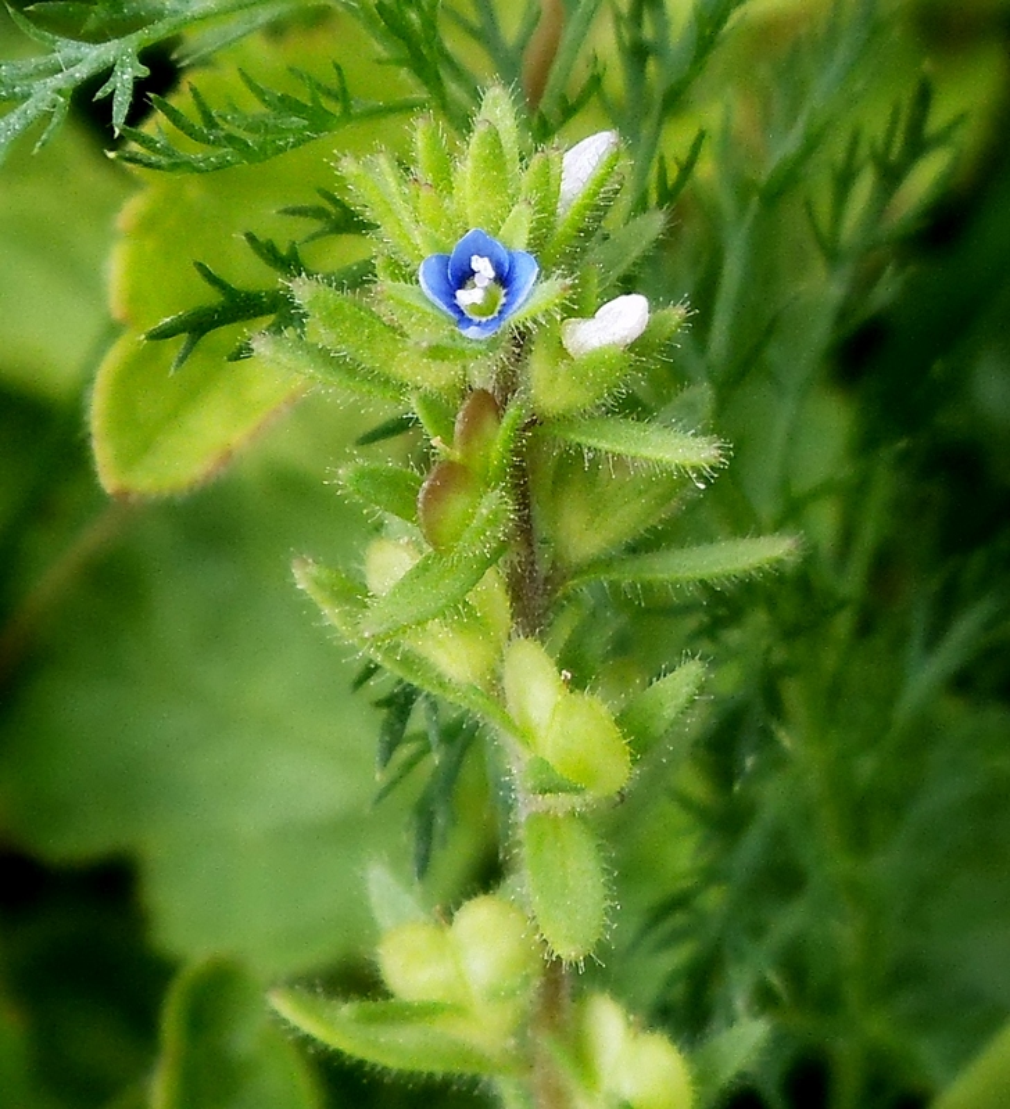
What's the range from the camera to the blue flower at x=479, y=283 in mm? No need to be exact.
51
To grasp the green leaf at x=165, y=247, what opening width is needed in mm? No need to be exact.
7
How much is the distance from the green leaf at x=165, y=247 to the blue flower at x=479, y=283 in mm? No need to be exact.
18
